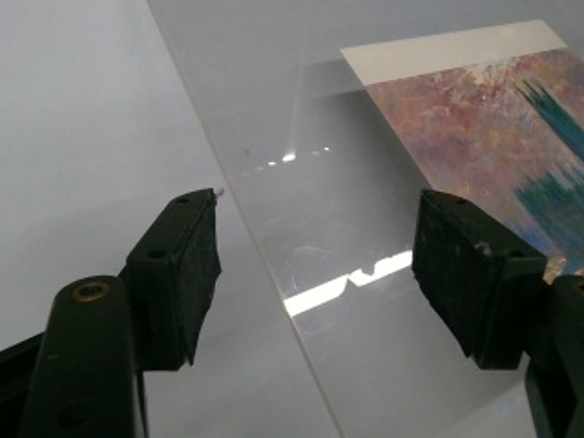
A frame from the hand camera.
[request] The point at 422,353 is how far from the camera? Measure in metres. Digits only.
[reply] 0.161
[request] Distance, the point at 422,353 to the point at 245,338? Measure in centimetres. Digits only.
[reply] 7.3
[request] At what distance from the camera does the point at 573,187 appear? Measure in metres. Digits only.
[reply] 0.156
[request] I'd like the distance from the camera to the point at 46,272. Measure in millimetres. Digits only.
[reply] 131
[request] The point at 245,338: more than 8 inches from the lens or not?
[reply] no
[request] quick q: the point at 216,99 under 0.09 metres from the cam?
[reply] no
